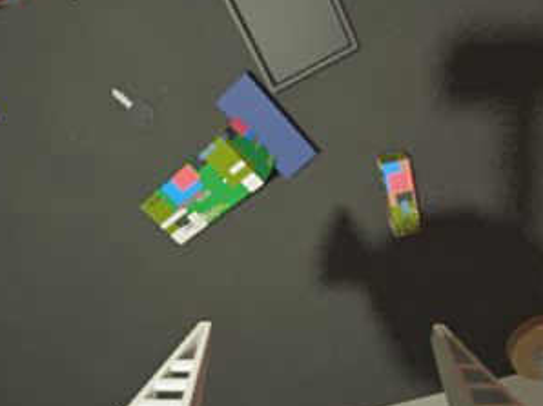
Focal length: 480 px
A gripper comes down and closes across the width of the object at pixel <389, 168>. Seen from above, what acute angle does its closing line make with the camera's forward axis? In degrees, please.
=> 74
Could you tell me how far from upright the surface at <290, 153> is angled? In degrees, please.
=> 90
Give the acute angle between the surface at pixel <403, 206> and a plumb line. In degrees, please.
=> 90
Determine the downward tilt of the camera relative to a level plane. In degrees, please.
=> 70
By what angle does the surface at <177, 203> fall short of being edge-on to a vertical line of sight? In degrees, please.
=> 70
